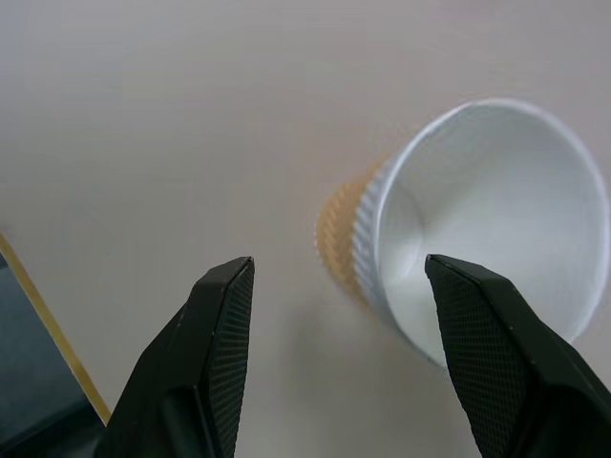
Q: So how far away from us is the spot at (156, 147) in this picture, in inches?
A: 6.6 in
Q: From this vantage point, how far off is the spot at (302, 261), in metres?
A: 0.178 m
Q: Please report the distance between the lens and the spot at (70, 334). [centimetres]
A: 16.4 cm
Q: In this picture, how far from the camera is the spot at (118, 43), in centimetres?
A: 16.3 cm
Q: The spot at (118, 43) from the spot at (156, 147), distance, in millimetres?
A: 47 mm
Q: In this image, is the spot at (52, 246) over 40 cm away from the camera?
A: no
